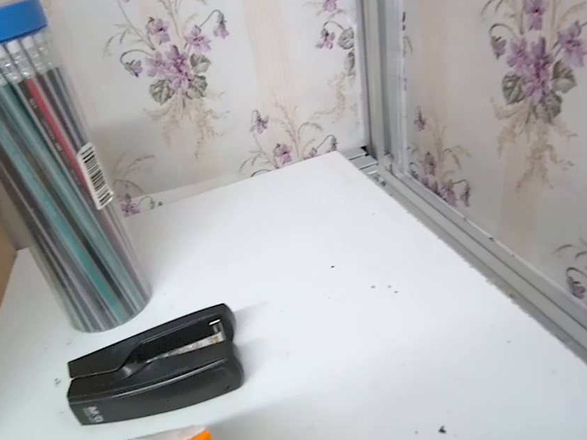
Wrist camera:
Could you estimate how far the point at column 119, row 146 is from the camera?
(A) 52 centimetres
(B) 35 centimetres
(A) 52 centimetres
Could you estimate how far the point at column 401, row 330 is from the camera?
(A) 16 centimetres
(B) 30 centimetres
(B) 30 centimetres
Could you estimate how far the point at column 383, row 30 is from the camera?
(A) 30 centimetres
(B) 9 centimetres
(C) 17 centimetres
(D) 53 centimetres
(D) 53 centimetres
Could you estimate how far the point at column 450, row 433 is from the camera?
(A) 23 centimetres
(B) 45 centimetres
(A) 23 centimetres
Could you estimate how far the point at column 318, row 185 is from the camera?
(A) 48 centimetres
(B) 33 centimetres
(A) 48 centimetres
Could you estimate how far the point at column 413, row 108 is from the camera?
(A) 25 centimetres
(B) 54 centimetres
(B) 54 centimetres
